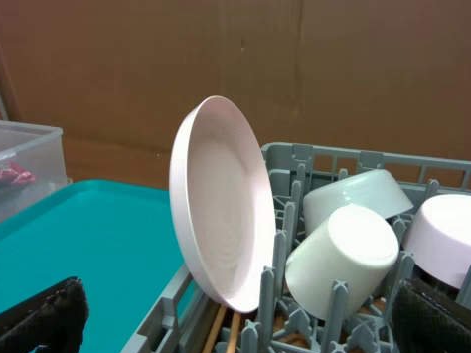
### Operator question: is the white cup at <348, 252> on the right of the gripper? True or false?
True

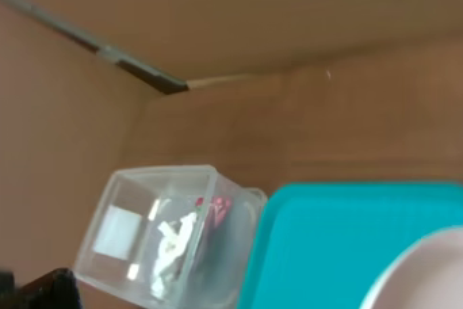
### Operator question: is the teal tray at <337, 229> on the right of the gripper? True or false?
True

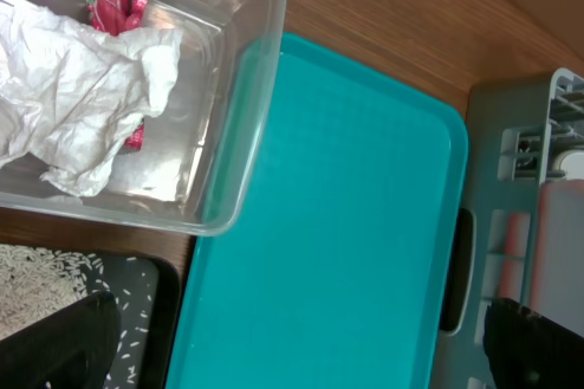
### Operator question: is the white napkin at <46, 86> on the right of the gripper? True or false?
False

